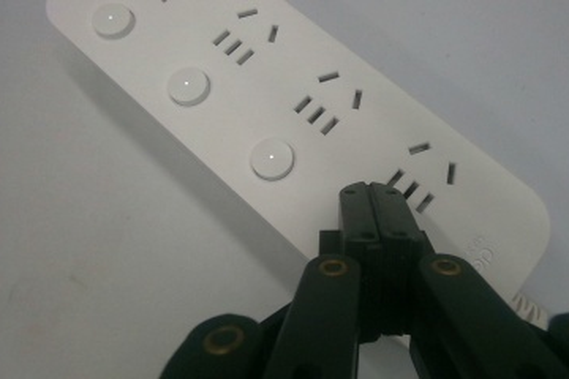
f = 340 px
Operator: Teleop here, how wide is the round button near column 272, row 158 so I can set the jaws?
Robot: Approximately 0.014 meters.
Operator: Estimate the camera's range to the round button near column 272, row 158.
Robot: The depth is 0.116 meters.
